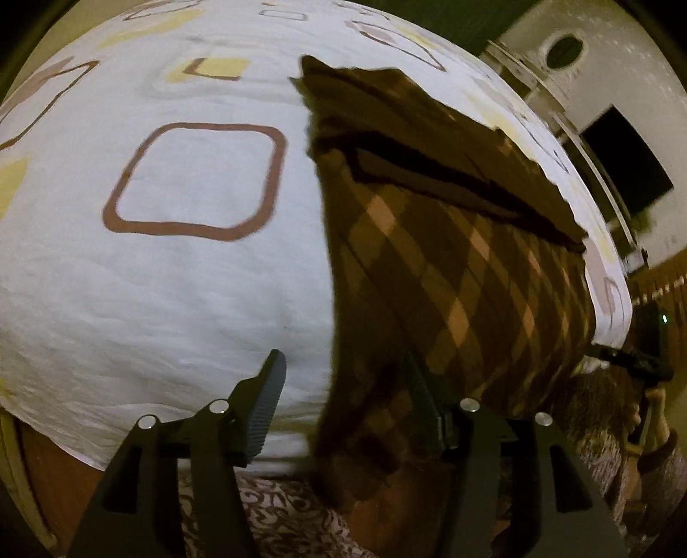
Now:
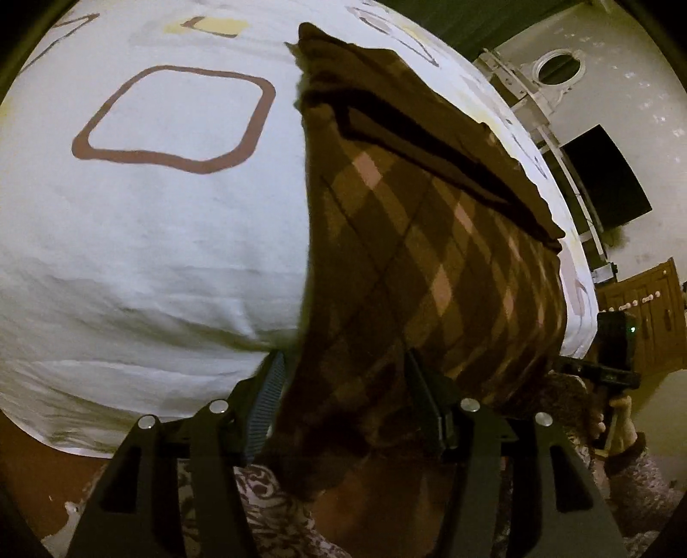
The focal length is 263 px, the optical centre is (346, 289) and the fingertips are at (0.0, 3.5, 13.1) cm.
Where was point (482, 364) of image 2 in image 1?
[505, 381]
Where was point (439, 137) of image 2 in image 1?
[451, 165]
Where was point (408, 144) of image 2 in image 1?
[421, 177]
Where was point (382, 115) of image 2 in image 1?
[392, 151]
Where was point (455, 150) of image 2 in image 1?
[467, 175]
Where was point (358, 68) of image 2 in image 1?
[363, 104]
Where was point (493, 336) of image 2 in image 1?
[513, 356]
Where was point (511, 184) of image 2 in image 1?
[527, 197]
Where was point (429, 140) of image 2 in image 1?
[440, 170]
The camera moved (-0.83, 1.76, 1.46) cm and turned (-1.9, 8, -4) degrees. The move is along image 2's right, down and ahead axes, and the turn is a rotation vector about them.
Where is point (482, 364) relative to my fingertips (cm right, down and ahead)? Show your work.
In image 1: (505, 381)
Lens distortion: too large to triangulate
Depth ≈ 16.5 cm
Right of the camera ≈ 9.8 cm
Down from the camera ≈ 5.4 cm
From the fingertips = (right, down, depth) − fingertips = (9.8, 5.4, 16.5) − (0.0, 3.5, 13.1) = (9.8, 1.9, 3.4) cm
Between the fingers? no
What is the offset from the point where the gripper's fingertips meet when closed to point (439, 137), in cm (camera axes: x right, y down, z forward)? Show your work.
In image 1: (451, 165)
Lens distortion: too large to triangulate
Depth ≈ 16.3 cm
Right of the camera ≈ 7.0 cm
Down from the camera ≈ -11.3 cm
From the fingertips = (right, down, depth) − fingertips = (7.0, -11.3, 16.3) − (0.0, 3.5, 13.1) = (7.0, -14.8, 3.2) cm
Between the fingers? no
